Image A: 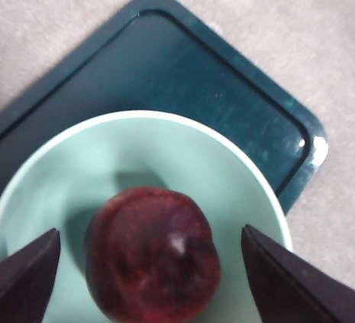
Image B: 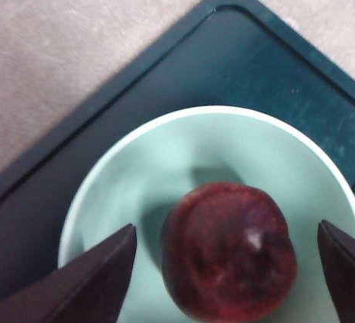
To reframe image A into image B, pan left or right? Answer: Left
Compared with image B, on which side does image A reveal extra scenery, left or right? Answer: Right
